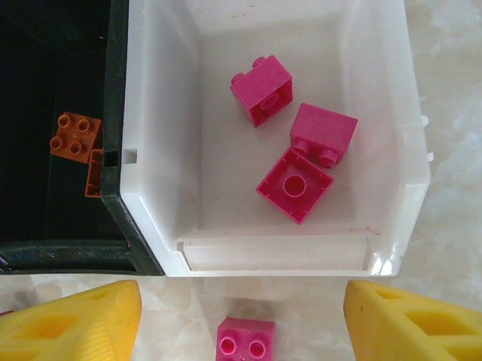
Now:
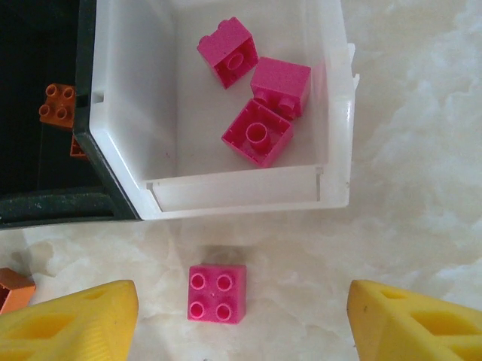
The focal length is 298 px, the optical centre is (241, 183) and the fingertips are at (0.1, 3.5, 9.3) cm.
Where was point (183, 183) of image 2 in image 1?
[216, 245]
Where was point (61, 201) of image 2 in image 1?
[77, 253]
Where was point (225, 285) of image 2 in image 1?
[258, 352]
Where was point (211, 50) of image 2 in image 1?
[246, 92]
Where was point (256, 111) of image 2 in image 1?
[294, 162]
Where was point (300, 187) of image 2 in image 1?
[346, 255]
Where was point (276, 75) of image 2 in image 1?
[318, 125]
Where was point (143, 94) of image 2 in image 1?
[173, 140]
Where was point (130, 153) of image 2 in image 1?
[160, 212]
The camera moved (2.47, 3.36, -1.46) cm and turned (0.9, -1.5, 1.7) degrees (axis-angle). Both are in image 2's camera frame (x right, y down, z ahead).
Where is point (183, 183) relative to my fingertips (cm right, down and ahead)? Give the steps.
Match in image 1: (216, 245)
Lens distortion: small
With the camera's turn undone = (216, 245) rotated by (-0.9, 1.5, -1.7) degrees = (226, 250)
Disparity in y = 250 - 183 = 67 px
Pixels from centre = 250 - 183 = 67 px
Depth = (focal length * move down - pixels from centre * move ahead) / disparity = (298 * 3.36 - 67 * (-1.46)) / 67 = (1001.28 - (-97.82)) / 67 = 1099.1 / 67 = 16.4 cm
Right of the camera = (x - centre x) * depth / focal length = (183 - 241) * 16.4 / 298 = -3.2 cm
Down from the camera = (y - centre y) * depth / focal length = (183 - 183) * 16.4 / 298 = 0.0 cm
From the fingertips = (right, down, depth) - fingertips = (-3.2, 0.0, 16.4) - (0.1, 3.5, 9.3) = (-3.3, -3.5, 7.1) cm
Between the fingers? no
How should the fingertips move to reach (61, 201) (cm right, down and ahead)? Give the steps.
Match in image 1: (77, 253)
Lens distortion: small
With the camera's turn undone = (77, 253) rotated by (-0.9, 1.5, -1.7) degrees = (89, 262)
Disparity in y = 262 - 201 = 61 px
Pixels from centre = 262 - 183 = 79 px
Depth = (focal length * move down - pixels from centre * move ahead) / disparity = (298 * 3.36 - 79 * (-1.46)) / 61 = (1001.28 - (-115.34)) / 61 = 1116.62 / 61 = 18.3 cm
Right of the camera ~ -11.2 cm
Down from the camera ~ 1.1 cm
From the fingertips = (right, down, depth) - fingertips = (-11.2, 1.1, 18.3) - (0.1, 3.5, 9.3) = (-11.3, -2.4, 9.0) cm
Between the fingers? no
